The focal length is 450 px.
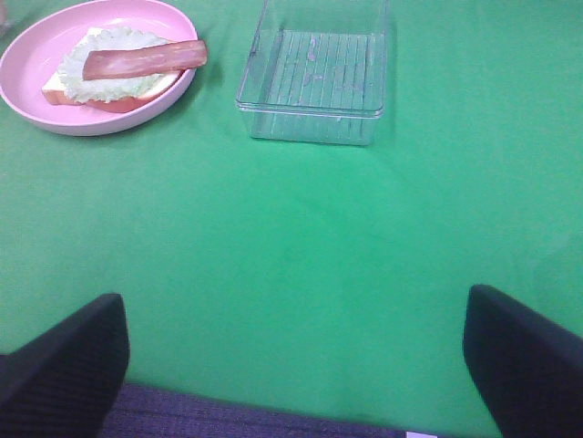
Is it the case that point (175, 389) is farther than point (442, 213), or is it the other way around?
point (442, 213)

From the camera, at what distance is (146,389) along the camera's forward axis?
30.7 centimetres

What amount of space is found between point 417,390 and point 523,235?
0.149 metres

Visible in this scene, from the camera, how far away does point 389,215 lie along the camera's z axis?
37.4cm

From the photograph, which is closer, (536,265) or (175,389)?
(175,389)

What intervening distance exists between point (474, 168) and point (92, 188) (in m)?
0.334

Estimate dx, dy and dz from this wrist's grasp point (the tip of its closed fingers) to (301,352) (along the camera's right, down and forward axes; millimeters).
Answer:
(7, 72, 195)

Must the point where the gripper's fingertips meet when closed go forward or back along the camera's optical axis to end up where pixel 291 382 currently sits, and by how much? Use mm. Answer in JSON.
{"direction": "forward", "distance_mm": 185}

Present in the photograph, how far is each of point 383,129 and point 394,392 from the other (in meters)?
0.233

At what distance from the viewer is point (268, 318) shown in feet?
1.084

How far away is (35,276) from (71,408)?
0.309 metres

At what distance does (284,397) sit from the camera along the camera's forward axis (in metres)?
0.300

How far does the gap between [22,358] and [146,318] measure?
0.863ft

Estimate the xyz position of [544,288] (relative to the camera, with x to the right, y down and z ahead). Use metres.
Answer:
(0.182, 0.062, 0.332)

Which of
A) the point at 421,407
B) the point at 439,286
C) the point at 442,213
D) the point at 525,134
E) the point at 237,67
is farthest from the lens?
the point at 237,67

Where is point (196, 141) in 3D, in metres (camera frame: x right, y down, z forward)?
(-0.090, -0.058, 0.431)

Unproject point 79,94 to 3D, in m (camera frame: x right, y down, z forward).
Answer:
(-0.199, -0.102, 0.432)

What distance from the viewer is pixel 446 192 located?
384mm

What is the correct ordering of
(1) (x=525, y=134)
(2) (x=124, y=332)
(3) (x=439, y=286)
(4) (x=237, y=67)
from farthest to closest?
1. (4) (x=237, y=67)
2. (1) (x=525, y=134)
3. (3) (x=439, y=286)
4. (2) (x=124, y=332)

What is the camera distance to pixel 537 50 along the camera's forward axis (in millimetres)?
478

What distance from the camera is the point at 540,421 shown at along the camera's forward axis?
9.0cm

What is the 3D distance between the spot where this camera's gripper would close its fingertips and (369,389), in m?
0.208

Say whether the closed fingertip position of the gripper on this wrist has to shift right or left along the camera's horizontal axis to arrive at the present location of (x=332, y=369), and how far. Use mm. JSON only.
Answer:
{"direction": "right", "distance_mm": 27}

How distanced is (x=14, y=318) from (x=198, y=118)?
0.755 ft

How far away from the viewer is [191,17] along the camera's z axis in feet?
1.778

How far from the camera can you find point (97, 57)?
44.0 centimetres

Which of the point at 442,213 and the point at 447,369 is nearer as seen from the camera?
the point at 447,369
